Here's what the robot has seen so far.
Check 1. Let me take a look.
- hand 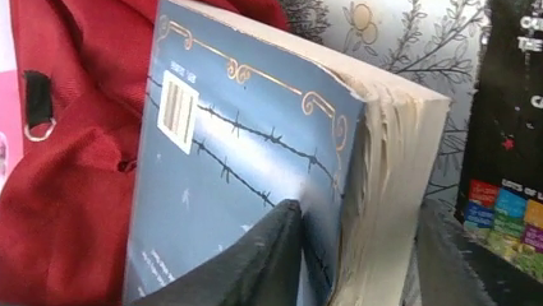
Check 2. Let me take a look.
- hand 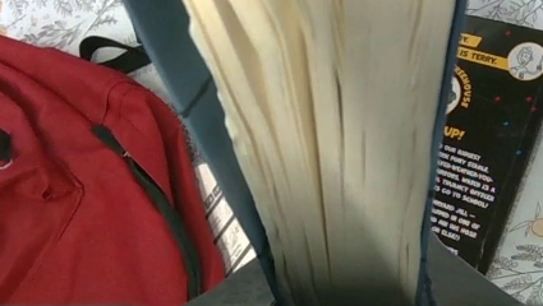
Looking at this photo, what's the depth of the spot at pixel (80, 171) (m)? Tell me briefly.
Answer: Roughly 0.427 m from the viewpoint.
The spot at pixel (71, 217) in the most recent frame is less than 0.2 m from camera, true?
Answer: no
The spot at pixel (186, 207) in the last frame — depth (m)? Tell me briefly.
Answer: Close to 0.390 m.
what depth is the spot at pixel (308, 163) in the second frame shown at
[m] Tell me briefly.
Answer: I'd estimate 0.078 m.
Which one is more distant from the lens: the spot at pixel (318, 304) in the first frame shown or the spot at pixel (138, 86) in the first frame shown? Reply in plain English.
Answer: Farther: the spot at pixel (138, 86) in the first frame shown
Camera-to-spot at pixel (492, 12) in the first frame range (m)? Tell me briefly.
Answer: 0.130 m, roughly.
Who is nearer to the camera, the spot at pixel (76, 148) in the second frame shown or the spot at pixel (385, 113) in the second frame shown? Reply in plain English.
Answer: The spot at pixel (385, 113) in the second frame shown, I think.
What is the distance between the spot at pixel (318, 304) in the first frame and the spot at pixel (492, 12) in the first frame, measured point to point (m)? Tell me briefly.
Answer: 0.083 m or so.
